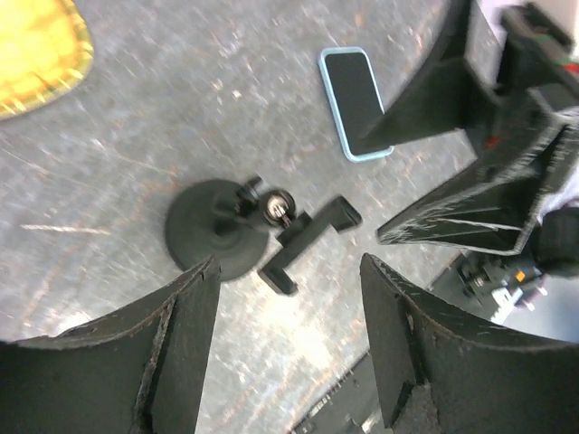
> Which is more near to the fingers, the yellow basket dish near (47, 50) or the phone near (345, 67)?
Between the yellow basket dish near (47, 50) and the phone near (345, 67), my fingertips are closest to the yellow basket dish.
